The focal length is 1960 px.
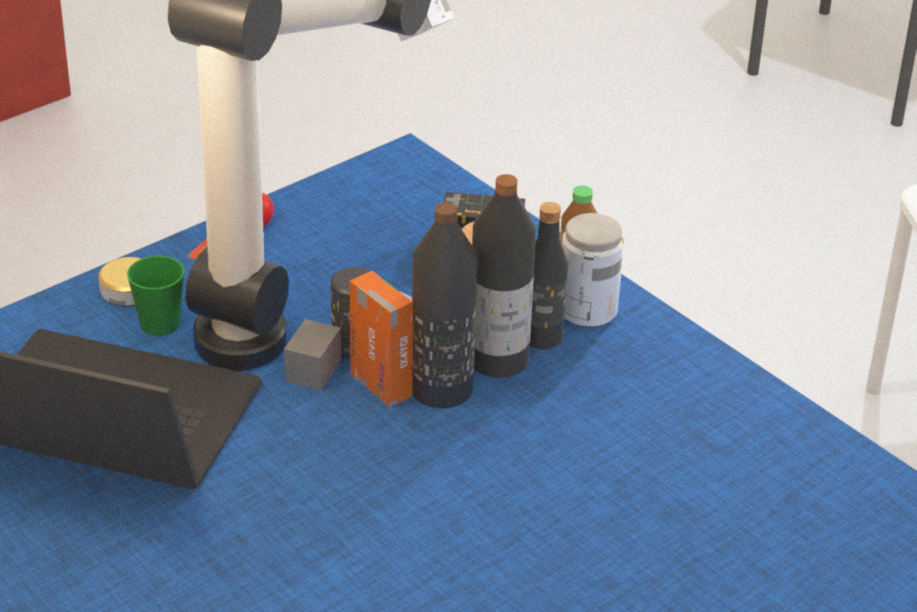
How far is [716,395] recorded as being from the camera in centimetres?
279.9

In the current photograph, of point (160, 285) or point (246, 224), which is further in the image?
point (160, 285)

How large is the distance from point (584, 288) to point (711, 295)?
3.971 ft

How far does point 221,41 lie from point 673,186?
6.557ft

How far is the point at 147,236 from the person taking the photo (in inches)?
163.48

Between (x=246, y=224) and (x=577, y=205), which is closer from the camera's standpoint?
(x=246, y=224)

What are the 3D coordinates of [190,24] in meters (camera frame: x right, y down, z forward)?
(-0.343, -0.361, 2.516)

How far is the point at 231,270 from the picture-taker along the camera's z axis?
274.3 cm

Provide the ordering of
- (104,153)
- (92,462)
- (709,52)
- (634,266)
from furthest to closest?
(709,52) → (104,153) → (634,266) → (92,462)

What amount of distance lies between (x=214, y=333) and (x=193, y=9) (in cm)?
52.8

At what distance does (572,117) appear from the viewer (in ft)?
14.995

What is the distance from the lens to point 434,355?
2.705 m

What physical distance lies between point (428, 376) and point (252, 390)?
0.251 meters

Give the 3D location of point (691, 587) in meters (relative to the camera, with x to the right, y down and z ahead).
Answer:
(0.296, 0.358, 2.493)

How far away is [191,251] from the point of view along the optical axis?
304.5 cm

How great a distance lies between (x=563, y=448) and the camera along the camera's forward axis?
2.701m

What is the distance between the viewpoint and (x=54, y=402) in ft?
8.333

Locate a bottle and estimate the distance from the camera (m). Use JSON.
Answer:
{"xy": [503, 281], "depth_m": 2.715}
